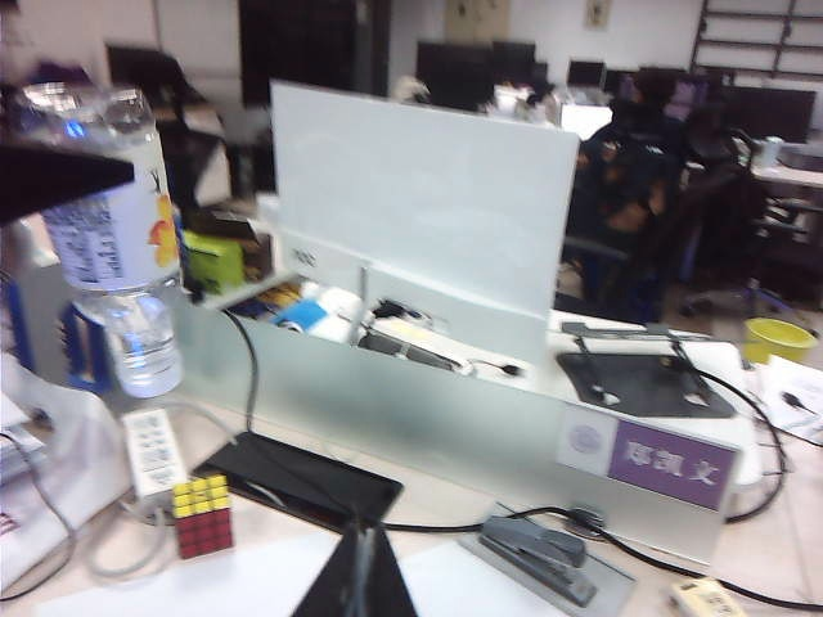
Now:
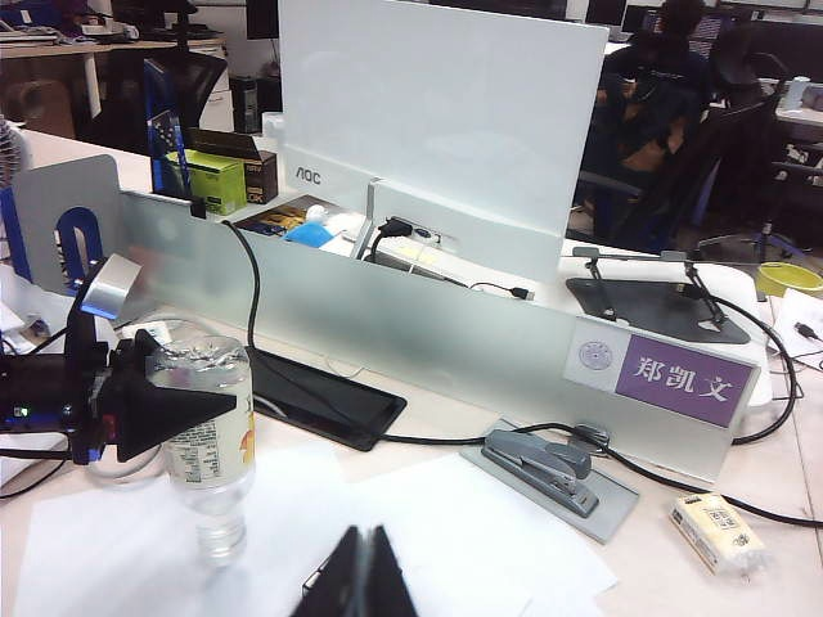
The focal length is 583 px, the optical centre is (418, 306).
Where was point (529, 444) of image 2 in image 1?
[525, 531]
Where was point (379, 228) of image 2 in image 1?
[373, 311]
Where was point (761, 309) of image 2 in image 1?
[747, 379]
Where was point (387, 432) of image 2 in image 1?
[385, 520]
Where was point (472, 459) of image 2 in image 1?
[470, 547]
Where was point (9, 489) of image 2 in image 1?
[13, 590]
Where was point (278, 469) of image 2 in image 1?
[275, 564]
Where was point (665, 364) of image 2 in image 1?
[653, 448]
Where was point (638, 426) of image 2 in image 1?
[631, 508]
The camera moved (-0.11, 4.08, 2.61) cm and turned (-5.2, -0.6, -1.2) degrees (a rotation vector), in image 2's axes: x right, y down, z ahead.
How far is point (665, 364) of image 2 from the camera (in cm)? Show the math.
Same point in image 1: (653, 448)
Lens distortion: small
With the camera's turn undone = (653, 448) rotated by (5.2, 0.6, 1.2) degrees = (653, 398)
Shift in y = 398 - 364 = 34 px
Pixels from centre = 398 - 306 = 92 px
Depth = (focal length * move down - pixels from centre * move ahead) / shift = (583 * 4.08 - 92 * 2.61) / 34 = (2378.64 - 240.12) / 34 = 2138.52 / 34 = 62.9 cm
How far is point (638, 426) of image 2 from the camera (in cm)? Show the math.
Same point in image 1: (631, 508)
Lens distortion: small
With the camera's turn undone = (631, 508) rotated by (5.2, 0.6, 1.2) degrees = (628, 455)
Shift in y = 455 - 426 = 29 px
Pixels from centre = 455 - 306 = 149 px
Depth = (focal length * move down - pixels from centre * move ahead) / shift = (583 * 4.08 - 149 * 2.61) / 29 = (2378.64 - 388.89) / 29 = 1989.75 / 29 = 68.6 cm
